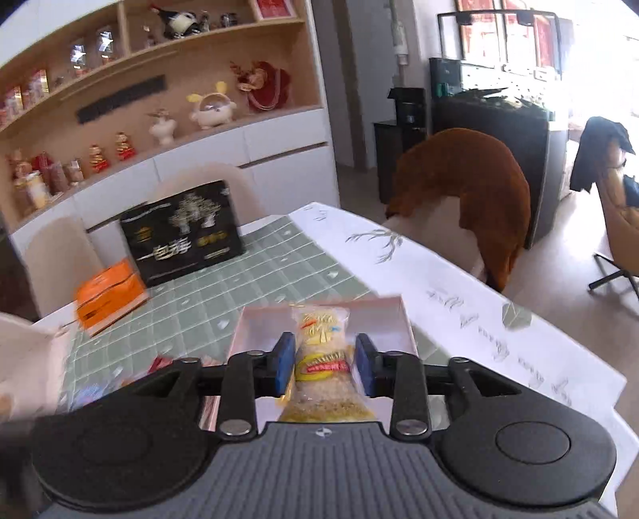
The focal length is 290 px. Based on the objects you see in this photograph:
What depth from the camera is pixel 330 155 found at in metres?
1.447

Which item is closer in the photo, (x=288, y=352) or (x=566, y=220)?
(x=288, y=352)

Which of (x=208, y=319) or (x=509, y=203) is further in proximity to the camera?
(x=509, y=203)

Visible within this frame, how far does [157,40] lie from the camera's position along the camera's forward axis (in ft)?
3.161

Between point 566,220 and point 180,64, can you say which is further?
point 566,220

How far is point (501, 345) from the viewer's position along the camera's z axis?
0.324 metres

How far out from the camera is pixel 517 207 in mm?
733

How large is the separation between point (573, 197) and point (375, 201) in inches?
88.04

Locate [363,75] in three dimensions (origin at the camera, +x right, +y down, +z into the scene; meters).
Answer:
(0.406, -1.932, 2.488)

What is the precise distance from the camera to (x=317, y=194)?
4.961 ft

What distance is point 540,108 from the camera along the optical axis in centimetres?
125.2

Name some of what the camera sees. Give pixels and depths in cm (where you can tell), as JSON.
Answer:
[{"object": "brown-covered chair", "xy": [471, 187], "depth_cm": 81.8}, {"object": "clear rice-cracker packet", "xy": [322, 359]}, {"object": "orange box", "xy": [110, 292], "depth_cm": 45.1}, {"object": "green checked tablecloth", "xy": [279, 272], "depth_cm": 52.7}, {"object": "black gift box", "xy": [183, 236], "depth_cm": 54.3}, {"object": "open pink box", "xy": [403, 319], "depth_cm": 31.5}]

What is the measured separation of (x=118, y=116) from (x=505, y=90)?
7.726 feet

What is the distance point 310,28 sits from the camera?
1.089 m

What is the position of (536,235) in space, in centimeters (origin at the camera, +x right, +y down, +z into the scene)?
(151.1, -24.3, 169.9)

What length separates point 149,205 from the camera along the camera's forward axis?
19.42 inches

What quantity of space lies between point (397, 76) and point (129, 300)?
247.5cm

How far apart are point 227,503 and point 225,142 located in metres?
1.368
